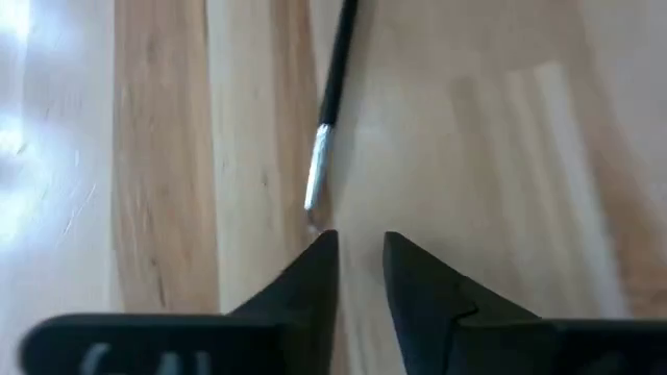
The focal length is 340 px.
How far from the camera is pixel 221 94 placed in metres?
0.138

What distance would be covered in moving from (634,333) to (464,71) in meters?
0.110

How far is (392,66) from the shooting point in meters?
0.131

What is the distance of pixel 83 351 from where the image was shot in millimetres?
35

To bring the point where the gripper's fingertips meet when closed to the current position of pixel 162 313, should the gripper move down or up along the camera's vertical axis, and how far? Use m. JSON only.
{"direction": "down", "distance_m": 0.026}

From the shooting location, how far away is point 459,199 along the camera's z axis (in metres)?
0.118

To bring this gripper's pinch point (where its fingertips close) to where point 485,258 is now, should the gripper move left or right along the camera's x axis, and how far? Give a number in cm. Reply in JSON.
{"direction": "right", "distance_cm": 4.0}

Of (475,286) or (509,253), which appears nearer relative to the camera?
(475,286)

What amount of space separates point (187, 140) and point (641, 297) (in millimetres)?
168

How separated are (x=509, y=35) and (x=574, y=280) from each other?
9.1cm

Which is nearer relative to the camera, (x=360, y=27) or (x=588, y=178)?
(x=588, y=178)

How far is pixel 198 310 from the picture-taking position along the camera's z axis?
0.122 metres

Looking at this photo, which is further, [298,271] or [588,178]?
[588,178]

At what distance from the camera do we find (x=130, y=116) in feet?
0.464

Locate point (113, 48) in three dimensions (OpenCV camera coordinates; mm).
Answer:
(-99, -64, 149)

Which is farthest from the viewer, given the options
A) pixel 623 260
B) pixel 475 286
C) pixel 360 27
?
pixel 360 27

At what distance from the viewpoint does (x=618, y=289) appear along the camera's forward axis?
10.6cm

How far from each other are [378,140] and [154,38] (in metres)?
0.110

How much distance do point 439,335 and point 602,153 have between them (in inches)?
3.80

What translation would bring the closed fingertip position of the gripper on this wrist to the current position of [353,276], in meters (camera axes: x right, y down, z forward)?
(-0.004, 0.011, 0.008)

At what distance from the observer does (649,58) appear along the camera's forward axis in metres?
0.119

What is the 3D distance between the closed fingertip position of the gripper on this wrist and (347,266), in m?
0.013

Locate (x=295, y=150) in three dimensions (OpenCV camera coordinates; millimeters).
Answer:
(-15, -15, 129)

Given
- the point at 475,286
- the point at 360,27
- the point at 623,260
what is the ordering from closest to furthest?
the point at 475,286 → the point at 623,260 → the point at 360,27

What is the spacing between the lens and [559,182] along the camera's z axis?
11.5cm

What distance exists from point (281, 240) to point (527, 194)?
0.088 m

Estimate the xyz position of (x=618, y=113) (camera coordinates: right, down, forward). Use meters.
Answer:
(0.099, -0.027, 0.116)
